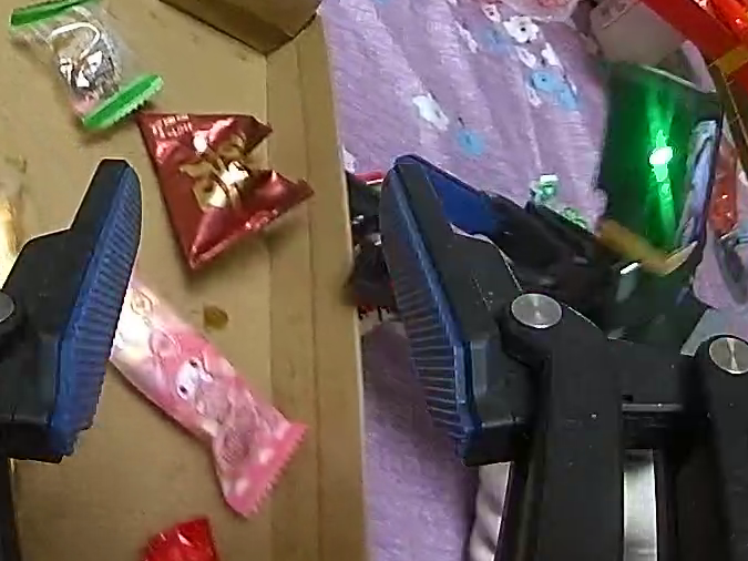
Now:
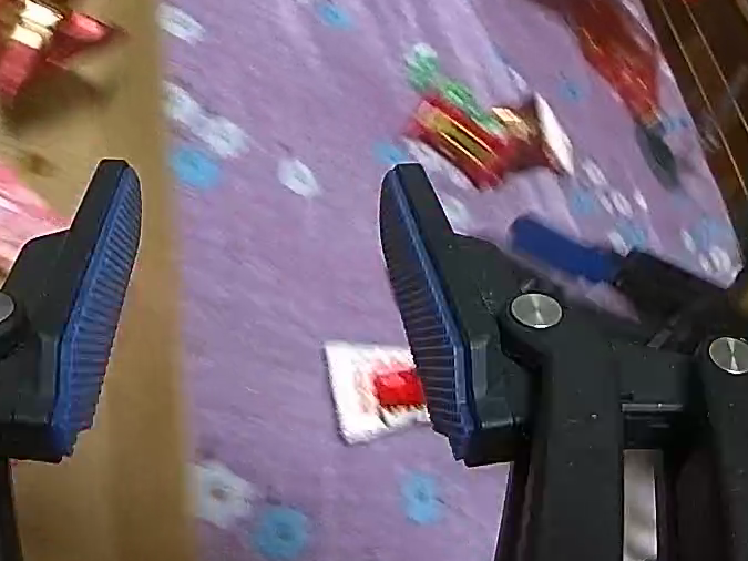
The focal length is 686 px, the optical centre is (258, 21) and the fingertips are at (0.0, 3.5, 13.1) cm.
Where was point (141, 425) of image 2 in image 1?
out of view
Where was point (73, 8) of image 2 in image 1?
[258, 161]
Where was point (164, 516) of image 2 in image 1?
out of view
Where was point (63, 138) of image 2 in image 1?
[242, 289]
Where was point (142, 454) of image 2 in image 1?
out of view
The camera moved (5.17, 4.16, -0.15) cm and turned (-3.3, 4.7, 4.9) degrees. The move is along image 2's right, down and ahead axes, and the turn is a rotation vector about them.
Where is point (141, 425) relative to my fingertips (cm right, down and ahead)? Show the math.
Match in image 1: out of view, so can't triangulate
Depth ≈ 17.1 cm
Right of the camera ≈ -3.4 cm
Down from the camera ≈ 11.7 cm
Offset = (right, down, depth) - fingertips = (-3.4, 11.7, 17.1) - (0.0, 3.5, 13.1) = (-3.4, 8.2, 4.0) cm
If I closed now, would that point be between the fingertips? no
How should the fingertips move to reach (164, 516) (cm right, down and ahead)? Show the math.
Match in image 1: out of view, so can't triangulate
Depth ≈ 14.8 cm
Right of the camera ≈ -2.5 cm
Down from the camera ≈ 13.3 cm
Offset = (right, down, depth) - fingertips = (-2.5, 13.3, 14.8) - (0.0, 3.5, 13.1) = (-2.5, 9.8, 1.7) cm
If I closed now, would that point be between the fingertips? no
